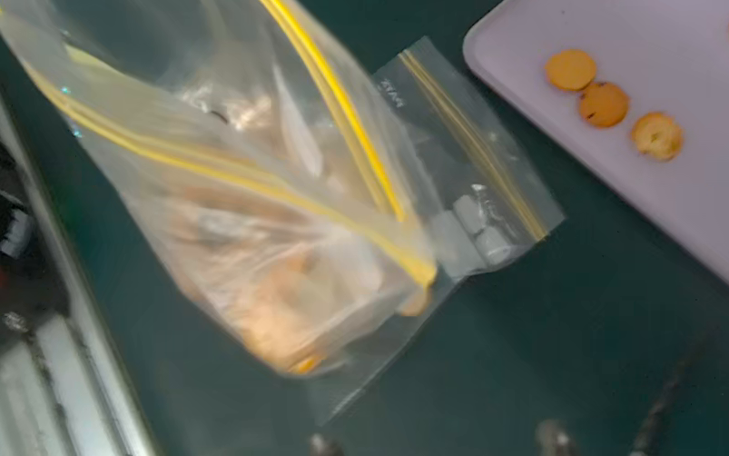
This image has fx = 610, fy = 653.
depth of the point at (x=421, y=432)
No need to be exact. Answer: 44 centimeters
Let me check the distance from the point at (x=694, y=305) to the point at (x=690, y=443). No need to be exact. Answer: 9 centimeters
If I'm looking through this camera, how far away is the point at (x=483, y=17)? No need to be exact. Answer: 57 centimeters
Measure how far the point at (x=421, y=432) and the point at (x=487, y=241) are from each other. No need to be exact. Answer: 14 centimeters
